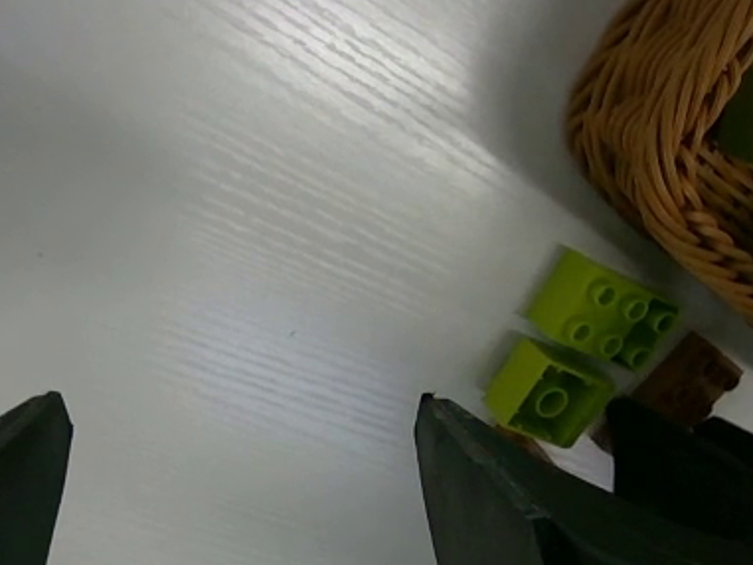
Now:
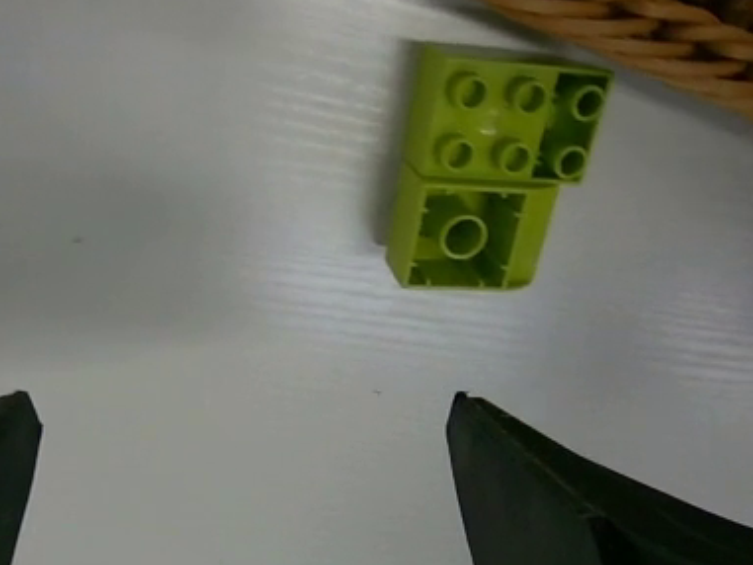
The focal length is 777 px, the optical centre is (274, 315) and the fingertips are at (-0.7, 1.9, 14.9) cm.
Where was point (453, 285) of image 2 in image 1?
[533, 433]
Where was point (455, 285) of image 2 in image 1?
[534, 434]
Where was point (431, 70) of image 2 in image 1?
[576, 270]
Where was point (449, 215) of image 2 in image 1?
[550, 385]
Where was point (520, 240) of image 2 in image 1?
[583, 415]
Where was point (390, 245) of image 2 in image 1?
[489, 392]
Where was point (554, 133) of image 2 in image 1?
[635, 335]
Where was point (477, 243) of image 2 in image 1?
[557, 409]
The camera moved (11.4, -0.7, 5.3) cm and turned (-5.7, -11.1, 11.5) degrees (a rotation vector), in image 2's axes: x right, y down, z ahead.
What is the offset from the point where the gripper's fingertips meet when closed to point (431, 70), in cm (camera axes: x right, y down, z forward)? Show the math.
In image 1: (576, 270)
Lens distortion: small
Corrected for the turn = (576, 270) rotated by (5.7, 11.1, -11.5) degrees = (746, 100)
Disparity in x = 746 - 431 = 315 px
Pixels from centre = 746 - 274 = 472 px
Depth = (focal length · move right - pixels from centre · move ahead) / disparity = (777 · 11.4 - 472 · 5.3) / 315 = (8857.8 - 2501.6) / 315 = 6356.2 / 315 = 20.2 cm
Right of the camera = (x - centre x) · depth / focal length = (431 - 274) · 20.2 / 777 = 4.1 cm
Down from the camera = (y - centre y) · depth / focal length = (70 - 315) · 20.2 / 777 = -6.4 cm
Offset = (right, down, depth) - fingertips = (4.1, -6.4, 20.2) - (-0.7, 1.9, 14.9) = (4.8, -8.3, 5.3) cm
Between the fingers? no
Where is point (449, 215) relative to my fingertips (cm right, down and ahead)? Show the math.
In image 1: (550, 385)
Lens distortion: small
Corrected for the turn = (550, 385) rotated by (5.7, 11.1, -11.5) degrees = (735, 233)
Disparity in x = 735 - 449 = 286 px
Pixels from centre = 735 - 274 = 461 px
Depth = (focal length · move right - pixels from centre · move ahead) / disparity = (777 · 11.4 - 461 · 5.3) / 286 = (8857.8 - 2443.3) / 286 = 6414.5 / 286 = 22.4 cm
Right of the camera = (x - centre x) · depth / focal length = (449 - 274) · 22.4 / 777 = 5.0 cm
Down from the camera = (y - centre y) · depth / focal length = (215 - 315) · 22.4 / 777 = -2.9 cm
Offset = (right, down, depth) - fingertips = (5.0, -2.9, 22.4) - (-0.7, 1.9, 14.9) = (5.7, -4.8, 7.5) cm
Between the fingers? no
